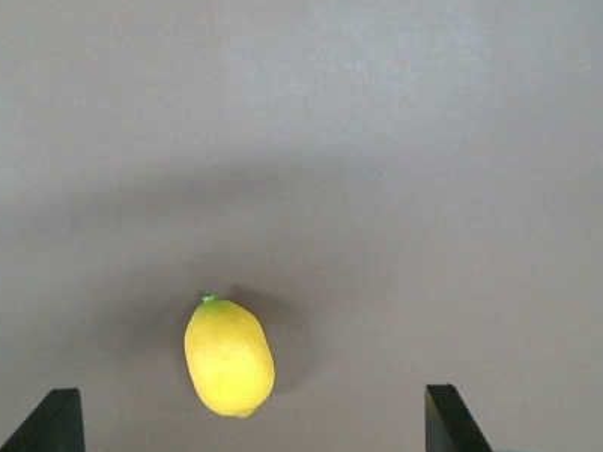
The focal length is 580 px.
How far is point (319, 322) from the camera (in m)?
0.462
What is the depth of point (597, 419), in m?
0.472
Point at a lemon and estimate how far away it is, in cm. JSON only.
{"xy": [224, 341], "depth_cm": 41.4}
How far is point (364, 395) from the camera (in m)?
0.469
